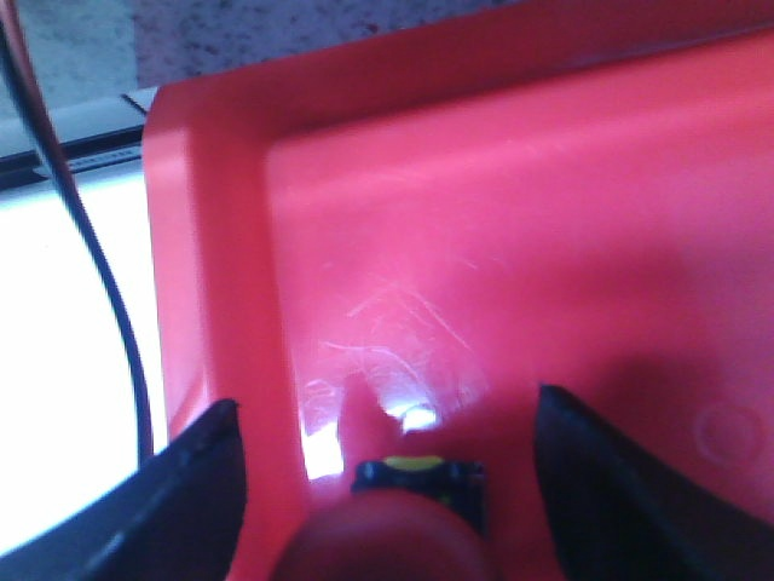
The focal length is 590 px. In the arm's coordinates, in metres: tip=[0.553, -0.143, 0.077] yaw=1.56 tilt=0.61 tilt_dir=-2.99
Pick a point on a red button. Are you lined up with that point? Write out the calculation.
Red button: at (385, 538)
Spot straight below the gripper: (419, 434)
Error right in the image: about -0.006 m
Error up in the image: about -0.021 m
Image right, in the arm's axes = (cos(yaw), sin(yaw)) = (cos(1.56), sin(1.56)) = (0.011, 1.000)
Image up, in the arm's axes = (-sin(yaw), cos(yaw)) = (-1.000, 0.011)
Move = error right * image right + error up * image up = -0.006 * (0.011, 1.000) + (-0.021) * (-1.000, 0.011) = (0.021, -0.006) m
Goal = tip + move = (0.553, -0.143) + (0.021, -0.006) = (0.574, -0.149) m
Length of the move = sqrt(0.021^2 + (-0.006)^2) = 0.022 m
Lined up (within 0.02 m)? 0.022 >= 0.02, so no
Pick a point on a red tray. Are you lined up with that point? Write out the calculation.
Red tray: at (508, 218)
Spot straight below the gripper: (419, 434)
Error right in the image: about 0.028 m
Error up in the image: about 0.060 m
Image right, in the arm's axes = (cos(yaw), sin(yaw)) = (cos(1.56), sin(1.56)) = (0.011, 1.000)
Image up, in the arm's axes = (-sin(yaw), cos(yaw)) = (-1.000, 0.011)
Move = error right * image right + error up * image up = 0.028 * (0.011, 1.000) + 0.060 * (-1.000, 0.011) = (-0.060, 0.029) m
Goal = tip + move = (0.553, -0.143) + (-0.060, 0.029) = (0.493, -0.114) m
Length of the move = sqrt((-0.060)^2 + 0.029^2) = 0.067 m
Lined up (within 0.02 m)? 0.067 >= 0.02, so no
